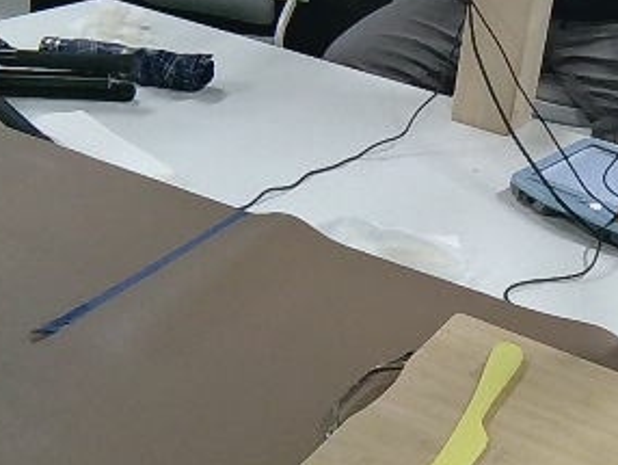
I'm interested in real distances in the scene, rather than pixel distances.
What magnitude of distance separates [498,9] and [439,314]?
0.700m

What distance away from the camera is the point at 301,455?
63.3cm

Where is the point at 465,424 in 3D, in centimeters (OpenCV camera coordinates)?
(9.9, 12.3, 63.0)

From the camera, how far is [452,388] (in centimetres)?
66.9

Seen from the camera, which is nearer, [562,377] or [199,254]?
[562,377]

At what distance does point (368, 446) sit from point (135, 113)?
852 mm

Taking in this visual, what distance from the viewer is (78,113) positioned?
1339 mm

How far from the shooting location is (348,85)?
1.541m

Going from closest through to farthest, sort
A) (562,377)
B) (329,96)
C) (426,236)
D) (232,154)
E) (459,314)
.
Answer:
(562,377) → (459,314) → (426,236) → (232,154) → (329,96)

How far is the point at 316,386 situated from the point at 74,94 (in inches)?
31.55

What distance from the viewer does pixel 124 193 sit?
3.070ft

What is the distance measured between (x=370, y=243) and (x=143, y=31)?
2.456 ft

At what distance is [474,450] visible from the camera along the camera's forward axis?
0.610 metres

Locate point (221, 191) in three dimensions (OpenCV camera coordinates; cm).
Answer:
(-9.9, -4.8, 118.1)

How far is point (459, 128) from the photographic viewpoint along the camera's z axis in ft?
4.666

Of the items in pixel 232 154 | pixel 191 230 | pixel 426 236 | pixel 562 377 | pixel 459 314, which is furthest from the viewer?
pixel 232 154

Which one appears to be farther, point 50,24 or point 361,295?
point 50,24

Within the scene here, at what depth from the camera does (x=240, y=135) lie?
1.335 metres

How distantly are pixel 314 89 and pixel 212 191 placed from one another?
387 millimetres

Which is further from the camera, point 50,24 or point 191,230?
point 50,24

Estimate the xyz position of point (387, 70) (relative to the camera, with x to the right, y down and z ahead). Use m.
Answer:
(0.130, -0.269, 1.651)

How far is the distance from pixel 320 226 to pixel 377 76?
1.802 feet

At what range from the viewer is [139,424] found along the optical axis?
0.652 metres
